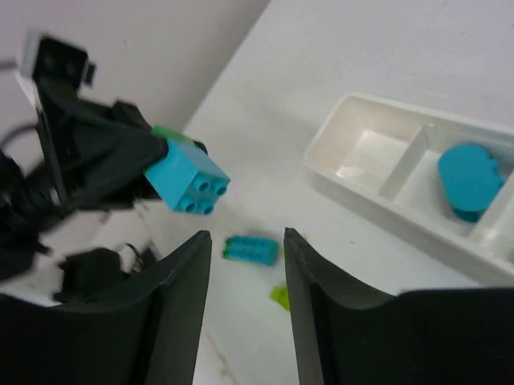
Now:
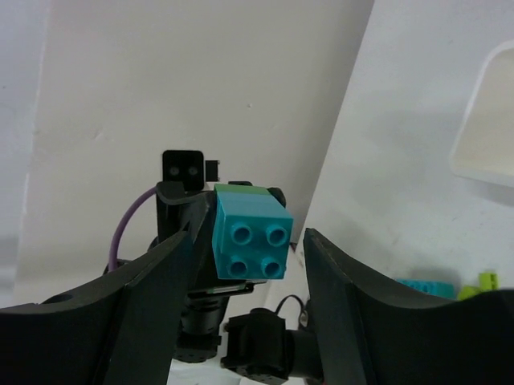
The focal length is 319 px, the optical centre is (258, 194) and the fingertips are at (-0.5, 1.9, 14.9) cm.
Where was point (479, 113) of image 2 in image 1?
[330, 130]
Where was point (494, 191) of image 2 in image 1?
[319, 181]
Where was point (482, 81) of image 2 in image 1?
[339, 109]
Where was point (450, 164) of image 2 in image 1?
[304, 157]
